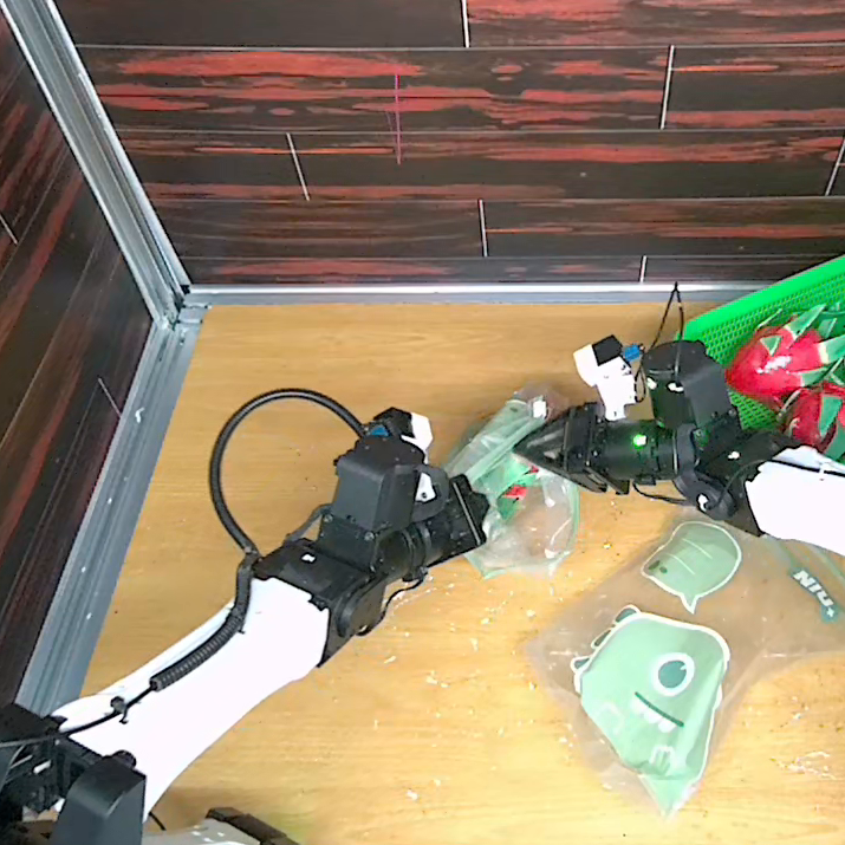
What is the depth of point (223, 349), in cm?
117.9
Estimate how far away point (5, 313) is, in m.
0.90
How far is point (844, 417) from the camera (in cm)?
97.1
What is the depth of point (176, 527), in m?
1.00
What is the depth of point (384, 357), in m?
1.16
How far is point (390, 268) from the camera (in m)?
1.21
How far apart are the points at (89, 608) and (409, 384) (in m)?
0.45
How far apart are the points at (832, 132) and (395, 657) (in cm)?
79.0
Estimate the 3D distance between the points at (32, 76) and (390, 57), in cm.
39.6
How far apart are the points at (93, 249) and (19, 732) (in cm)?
79.1
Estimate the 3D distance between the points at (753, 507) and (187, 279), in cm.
94.1
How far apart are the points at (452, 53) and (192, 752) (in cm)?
74.0
